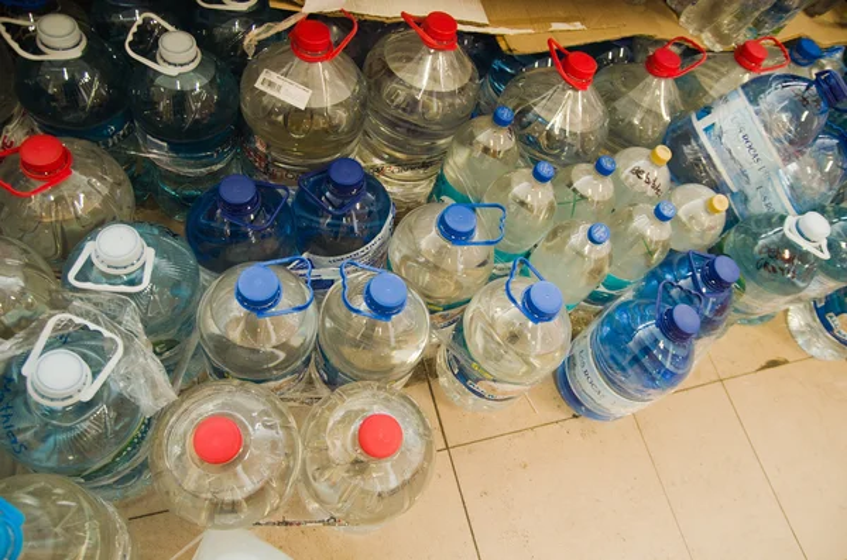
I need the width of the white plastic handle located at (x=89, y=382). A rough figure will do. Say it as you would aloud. Eight centimetres
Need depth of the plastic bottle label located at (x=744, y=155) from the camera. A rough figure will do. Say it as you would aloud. One hundred centimetres
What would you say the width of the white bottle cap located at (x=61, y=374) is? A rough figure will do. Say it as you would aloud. Five centimetres
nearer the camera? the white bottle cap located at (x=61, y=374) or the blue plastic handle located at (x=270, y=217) The white bottle cap
